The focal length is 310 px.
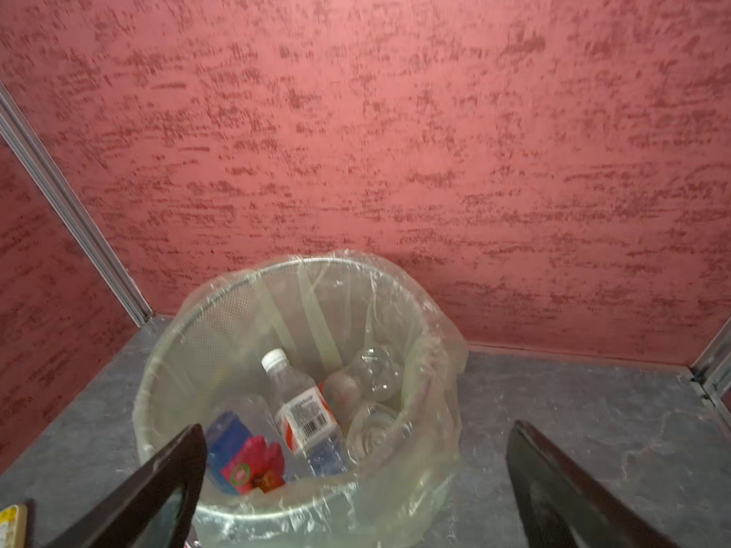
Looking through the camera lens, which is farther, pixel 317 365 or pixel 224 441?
pixel 317 365

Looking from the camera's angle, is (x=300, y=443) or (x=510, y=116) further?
(x=510, y=116)

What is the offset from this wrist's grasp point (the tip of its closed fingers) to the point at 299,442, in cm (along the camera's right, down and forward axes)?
(-7.1, 13.2, 25.8)

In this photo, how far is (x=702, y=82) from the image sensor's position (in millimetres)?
336

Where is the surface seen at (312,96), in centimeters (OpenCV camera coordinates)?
(-7.3, -22.5, 40.8)

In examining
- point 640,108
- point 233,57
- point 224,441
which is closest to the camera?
point 224,441

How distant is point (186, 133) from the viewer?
479 mm

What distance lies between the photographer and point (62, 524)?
0.444 metres

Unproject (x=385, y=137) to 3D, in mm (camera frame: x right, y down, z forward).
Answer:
(26, -177, 422)

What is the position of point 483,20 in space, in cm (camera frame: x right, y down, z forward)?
(12.6, -25.7, 33.3)

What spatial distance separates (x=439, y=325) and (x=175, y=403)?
26.5 cm

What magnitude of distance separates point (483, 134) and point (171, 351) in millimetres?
431

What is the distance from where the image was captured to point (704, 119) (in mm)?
355

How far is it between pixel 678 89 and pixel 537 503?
0.460 metres

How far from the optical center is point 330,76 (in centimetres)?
39.0

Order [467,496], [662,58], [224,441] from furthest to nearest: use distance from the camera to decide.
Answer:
[467,496] > [662,58] > [224,441]

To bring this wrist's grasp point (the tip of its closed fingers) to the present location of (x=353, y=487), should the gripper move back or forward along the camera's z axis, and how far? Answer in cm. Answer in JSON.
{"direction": "forward", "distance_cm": 9.2}

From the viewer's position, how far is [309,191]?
0.497 m

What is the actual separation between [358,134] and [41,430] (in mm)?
837

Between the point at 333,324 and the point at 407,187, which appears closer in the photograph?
the point at 333,324

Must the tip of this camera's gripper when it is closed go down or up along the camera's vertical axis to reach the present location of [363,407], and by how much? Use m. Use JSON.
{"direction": "down", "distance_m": 0.083}

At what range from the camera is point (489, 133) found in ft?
1.307

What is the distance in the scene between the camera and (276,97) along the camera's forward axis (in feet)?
1.371

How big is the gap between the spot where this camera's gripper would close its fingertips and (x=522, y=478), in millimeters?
50

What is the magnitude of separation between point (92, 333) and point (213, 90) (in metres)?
0.626

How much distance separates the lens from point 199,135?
0.477 metres

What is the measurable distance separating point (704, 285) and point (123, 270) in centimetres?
111.9
